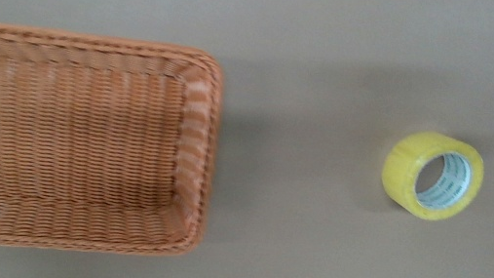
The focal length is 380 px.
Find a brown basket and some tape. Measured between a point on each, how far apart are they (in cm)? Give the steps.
Brown basket: at (30, 136), depth ≈ 45.2 cm
Tape: at (451, 194), depth ≈ 50.7 cm
Gap across the image ≈ 55.1 cm
Depth gap = 50.7 − 45.2 = 5.5 cm
Distance = √(gap across the image² + depth gap²) = √(55.1² + 5.5²) = 55.4 cm
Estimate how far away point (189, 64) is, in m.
0.40
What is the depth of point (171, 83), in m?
0.45
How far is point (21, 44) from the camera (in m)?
0.38
